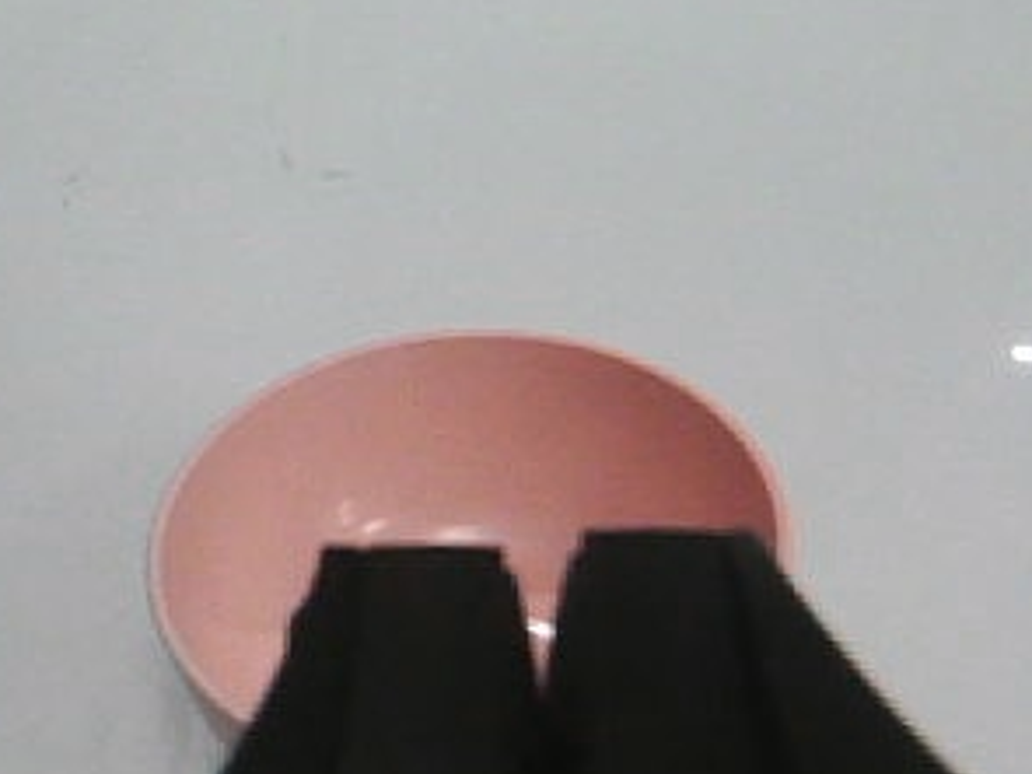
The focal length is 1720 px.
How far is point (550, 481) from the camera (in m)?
0.42
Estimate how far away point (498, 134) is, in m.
0.62
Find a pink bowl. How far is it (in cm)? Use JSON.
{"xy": [484, 439], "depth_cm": 42.2}
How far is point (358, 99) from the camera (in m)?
0.65
